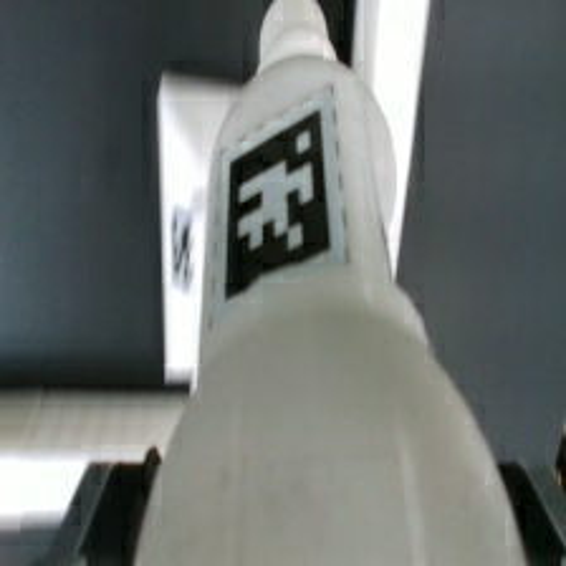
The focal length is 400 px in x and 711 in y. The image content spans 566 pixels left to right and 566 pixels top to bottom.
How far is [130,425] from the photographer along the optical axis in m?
0.208

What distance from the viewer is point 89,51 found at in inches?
6.96

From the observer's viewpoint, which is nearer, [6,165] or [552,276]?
[6,165]

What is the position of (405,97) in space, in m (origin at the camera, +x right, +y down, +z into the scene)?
(0.052, -0.044, 0.174)

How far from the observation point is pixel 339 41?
195 mm

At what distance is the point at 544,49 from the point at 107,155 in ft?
0.747

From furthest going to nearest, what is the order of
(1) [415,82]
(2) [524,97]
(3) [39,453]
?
(2) [524,97], (3) [39,453], (1) [415,82]

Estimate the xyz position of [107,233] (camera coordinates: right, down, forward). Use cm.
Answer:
(-8.6, -1.2, 19.3)

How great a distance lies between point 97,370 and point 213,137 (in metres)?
0.091

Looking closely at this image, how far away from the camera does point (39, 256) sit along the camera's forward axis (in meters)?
0.189

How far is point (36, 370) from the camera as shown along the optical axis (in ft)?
0.655

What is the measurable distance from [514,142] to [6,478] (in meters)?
0.281

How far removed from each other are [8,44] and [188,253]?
0.295ft

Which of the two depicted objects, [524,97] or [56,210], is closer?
[56,210]

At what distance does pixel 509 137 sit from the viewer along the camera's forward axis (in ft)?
0.728

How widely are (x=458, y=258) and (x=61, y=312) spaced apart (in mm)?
213

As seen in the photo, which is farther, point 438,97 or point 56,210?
point 438,97

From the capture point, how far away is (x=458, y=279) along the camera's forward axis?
0.234 m

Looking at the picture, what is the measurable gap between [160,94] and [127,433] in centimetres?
9.9

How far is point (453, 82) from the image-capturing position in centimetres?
21.0

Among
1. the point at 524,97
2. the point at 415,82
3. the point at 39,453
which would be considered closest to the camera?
the point at 415,82

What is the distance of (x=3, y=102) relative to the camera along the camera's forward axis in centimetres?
17.4

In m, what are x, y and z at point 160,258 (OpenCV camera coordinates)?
(-0.063, -0.006, 0.200)
